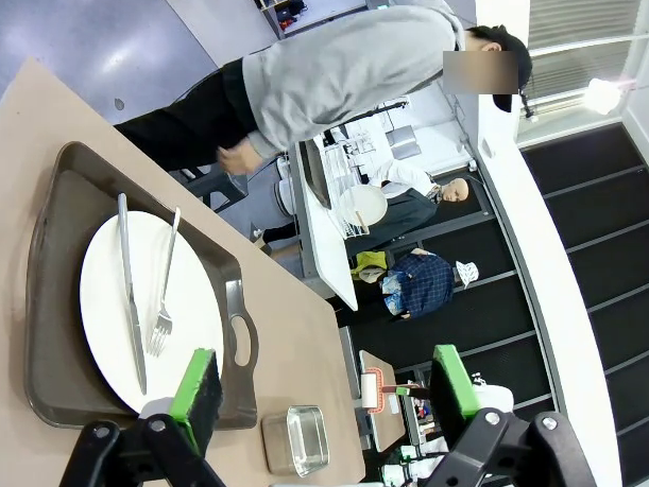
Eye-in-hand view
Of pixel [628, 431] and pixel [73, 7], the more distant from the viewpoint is pixel [628, 431].
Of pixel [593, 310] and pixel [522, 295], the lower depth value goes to pixel [593, 310].
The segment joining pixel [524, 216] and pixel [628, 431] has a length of 2.52 m.
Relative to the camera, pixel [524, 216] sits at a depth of 3.72 m.
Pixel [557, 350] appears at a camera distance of 3.17 m.
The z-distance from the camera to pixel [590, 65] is 3.00 m.
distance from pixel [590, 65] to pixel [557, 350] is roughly 2.91 m
